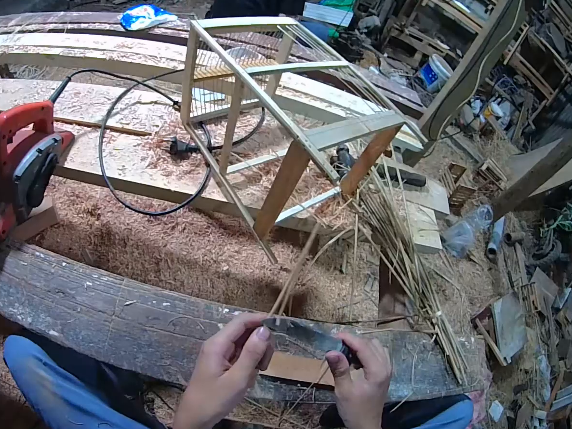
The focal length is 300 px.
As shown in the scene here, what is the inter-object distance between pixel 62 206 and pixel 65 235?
10.8 centimetres

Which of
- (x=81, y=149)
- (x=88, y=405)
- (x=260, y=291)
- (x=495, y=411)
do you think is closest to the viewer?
(x=88, y=405)

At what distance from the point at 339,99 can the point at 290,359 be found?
685 mm

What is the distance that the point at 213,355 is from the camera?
0.251 meters

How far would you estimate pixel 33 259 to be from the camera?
1.061 ft

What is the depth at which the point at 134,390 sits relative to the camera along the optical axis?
25.86 inches

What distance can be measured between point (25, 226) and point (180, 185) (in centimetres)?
63.1

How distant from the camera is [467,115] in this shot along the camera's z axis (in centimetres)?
237.2

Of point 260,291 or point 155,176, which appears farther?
point 260,291

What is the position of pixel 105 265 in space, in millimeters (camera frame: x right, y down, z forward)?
(-500, 144, 710)

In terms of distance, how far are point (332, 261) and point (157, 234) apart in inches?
25.26

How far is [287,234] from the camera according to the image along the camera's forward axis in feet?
3.279

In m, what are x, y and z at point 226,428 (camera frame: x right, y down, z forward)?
(-0.114, 0.449, 0.490)

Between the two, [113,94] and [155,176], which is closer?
[155,176]

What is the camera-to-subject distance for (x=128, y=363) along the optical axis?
1.027 feet

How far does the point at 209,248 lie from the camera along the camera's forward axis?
876mm

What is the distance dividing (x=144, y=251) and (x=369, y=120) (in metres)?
0.693

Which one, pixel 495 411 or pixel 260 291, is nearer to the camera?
pixel 260 291

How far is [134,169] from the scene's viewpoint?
0.482 meters

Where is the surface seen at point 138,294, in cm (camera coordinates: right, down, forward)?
(-20.5, 11.4, 36.7)

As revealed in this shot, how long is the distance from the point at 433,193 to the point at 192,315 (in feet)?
2.142

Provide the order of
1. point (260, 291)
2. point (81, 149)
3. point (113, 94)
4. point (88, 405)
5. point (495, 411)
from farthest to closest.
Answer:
point (495, 411)
point (260, 291)
point (113, 94)
point (81, 149)
point (88, 405)

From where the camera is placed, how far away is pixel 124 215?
0.775 m
